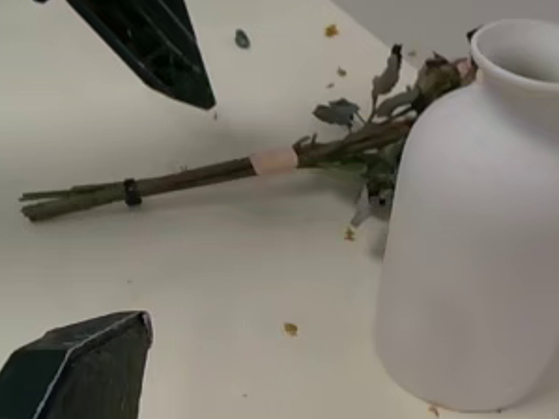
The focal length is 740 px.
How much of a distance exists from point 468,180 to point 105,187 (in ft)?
0.659

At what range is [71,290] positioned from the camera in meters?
0.337

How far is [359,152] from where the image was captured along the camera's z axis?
0.391m

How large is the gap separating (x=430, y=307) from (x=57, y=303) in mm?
166

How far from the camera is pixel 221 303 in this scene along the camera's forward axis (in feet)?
1.104

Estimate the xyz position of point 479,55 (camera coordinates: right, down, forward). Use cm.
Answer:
(6.4, -4.9, 23.7)

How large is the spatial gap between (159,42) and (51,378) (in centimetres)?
26.7

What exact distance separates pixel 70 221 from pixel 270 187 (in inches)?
4.18

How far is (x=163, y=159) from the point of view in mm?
421

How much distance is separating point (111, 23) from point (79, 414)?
26.6cm

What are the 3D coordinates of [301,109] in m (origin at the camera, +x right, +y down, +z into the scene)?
(0.015, -0.063, 0.474)

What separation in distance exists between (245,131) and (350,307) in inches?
6.00

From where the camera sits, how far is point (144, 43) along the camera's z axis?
0.326 m

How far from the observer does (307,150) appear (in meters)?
0.391

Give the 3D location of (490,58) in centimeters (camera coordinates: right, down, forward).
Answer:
(7.1, -5.0, 24.9)

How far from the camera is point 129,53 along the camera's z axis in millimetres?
328

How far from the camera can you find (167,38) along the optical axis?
0.321 m

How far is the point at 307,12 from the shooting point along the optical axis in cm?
59.6
